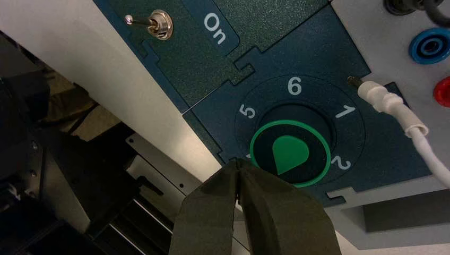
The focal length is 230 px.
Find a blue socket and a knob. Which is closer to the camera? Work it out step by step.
Blue socket: pixel (429, 46), depth ≈ 9.1 cm
Knob: pixel (290, 154), depth ≈ 11.7 cm
Depths: 9.1 < 11.7
Answer: blue socket
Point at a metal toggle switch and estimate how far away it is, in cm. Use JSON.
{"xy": [158, 25], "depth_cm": 12.8}
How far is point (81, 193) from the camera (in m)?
0.262
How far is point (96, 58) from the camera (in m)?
0.290
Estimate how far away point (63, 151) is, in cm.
23.5
